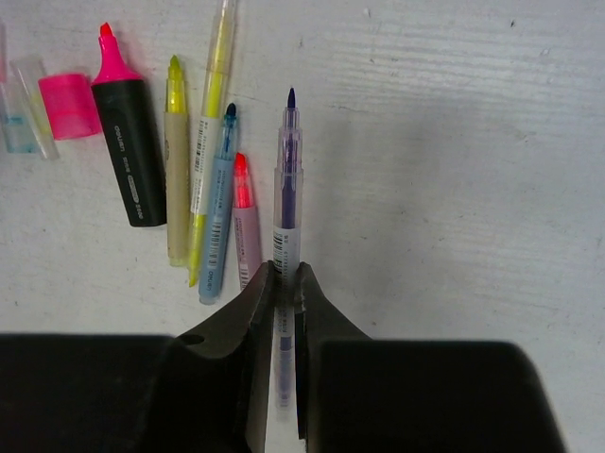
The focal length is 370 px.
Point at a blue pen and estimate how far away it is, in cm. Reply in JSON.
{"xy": [221, 193], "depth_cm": 18.1}
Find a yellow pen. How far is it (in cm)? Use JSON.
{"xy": [175, 115], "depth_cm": 17.7}
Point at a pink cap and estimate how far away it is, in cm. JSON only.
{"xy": [66, 93], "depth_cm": 18.6}
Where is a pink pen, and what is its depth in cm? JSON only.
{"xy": [244, 208], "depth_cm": 18.0}
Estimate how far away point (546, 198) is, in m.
0.15
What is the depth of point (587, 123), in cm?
13.8
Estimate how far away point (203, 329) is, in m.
0.08
